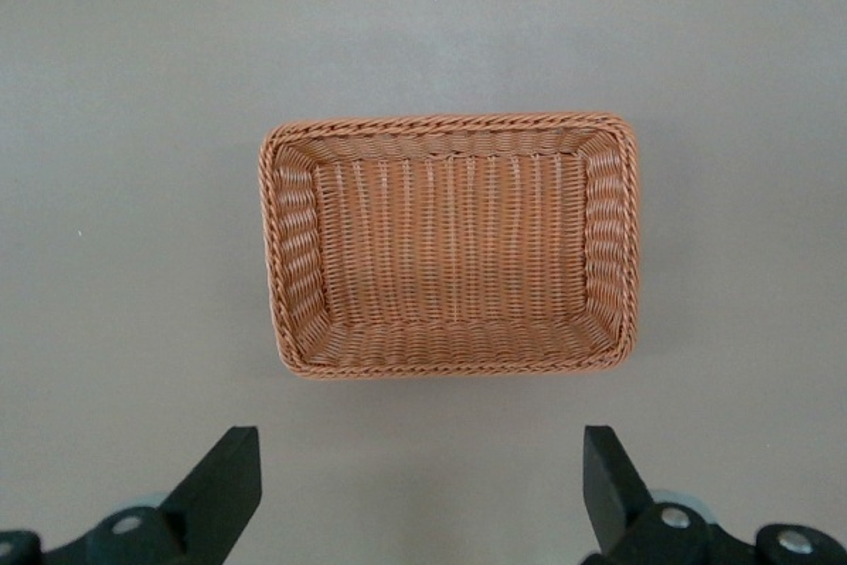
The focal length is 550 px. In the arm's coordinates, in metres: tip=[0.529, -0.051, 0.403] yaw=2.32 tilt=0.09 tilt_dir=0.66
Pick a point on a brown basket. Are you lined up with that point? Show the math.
Brown basket: at (442, 245)
Spot straight below the gripper: (450, 220)
Offset right in the picture ≈ -0.009 m
Offset up in the picture ≈ -0.026 m
Picture right, in the arm's axes = (cos(yaw), sin(yaw)) = (cos(2.32), sin(2.32)) = (-0.681, 0.732)
Picture up, in the arm's axes = (-sin(yaw), cos(yaw)) = (-0.732, -0.681)
Move = offset right × picture right + offset up × picture up = -0.009 × (-0.681, 0.732) + (-0.026) × (-0.732, -0.681) = (0.025, 0.011) m
New position = tip + move = (0.529, -0.051) + (0.025, 0.011) = (0.554, -0.040) m
Distance to move = √(0.025² + 0.011²) = 0.027 m
Lined up (within 0.02 m)? 0.027 ≥ 0.02, so no
